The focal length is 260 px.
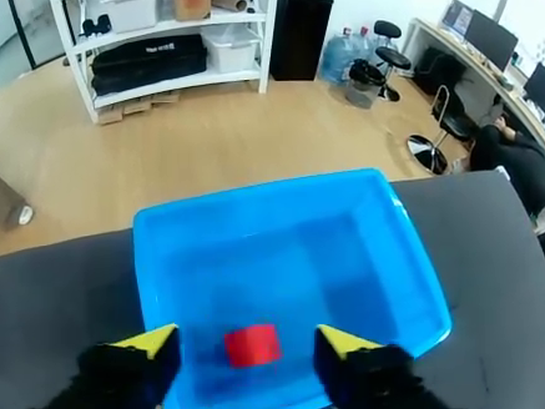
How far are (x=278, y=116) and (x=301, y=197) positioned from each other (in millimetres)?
1383

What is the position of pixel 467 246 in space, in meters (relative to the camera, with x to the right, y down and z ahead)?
(0.286, 0.051, 0.302)

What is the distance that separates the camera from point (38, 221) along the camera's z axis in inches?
36.68

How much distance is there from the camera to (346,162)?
4.573 feet

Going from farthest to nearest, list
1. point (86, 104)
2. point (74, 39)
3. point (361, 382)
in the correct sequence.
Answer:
point (86, 104), point (74, 39), point (361, 382)

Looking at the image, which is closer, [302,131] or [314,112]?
[302,131]

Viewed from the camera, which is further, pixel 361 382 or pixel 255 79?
pixel 255 79

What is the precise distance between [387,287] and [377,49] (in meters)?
2.012

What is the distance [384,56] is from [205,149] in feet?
4.841

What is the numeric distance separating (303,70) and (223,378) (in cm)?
190.8

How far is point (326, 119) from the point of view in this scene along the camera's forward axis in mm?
1574

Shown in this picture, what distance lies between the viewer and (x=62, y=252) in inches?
8.66

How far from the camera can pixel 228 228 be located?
0.742 ft

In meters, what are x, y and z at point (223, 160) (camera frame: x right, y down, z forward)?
(-0.235, -0.220, 1.264)

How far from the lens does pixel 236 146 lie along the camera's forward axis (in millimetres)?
1324

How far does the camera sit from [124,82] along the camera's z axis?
123.6 cm

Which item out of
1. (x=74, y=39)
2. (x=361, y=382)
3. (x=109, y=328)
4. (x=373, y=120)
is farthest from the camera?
(x=373, y=120)

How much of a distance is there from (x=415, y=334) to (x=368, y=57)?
2065 millimetres

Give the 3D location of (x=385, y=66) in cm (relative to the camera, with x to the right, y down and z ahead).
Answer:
(93.0, -112.1, 176.9)

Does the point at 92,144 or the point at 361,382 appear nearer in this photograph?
the point at 361,382

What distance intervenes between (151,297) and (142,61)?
1.518 m

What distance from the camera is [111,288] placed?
21.1cm

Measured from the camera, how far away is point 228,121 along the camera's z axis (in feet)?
4.671
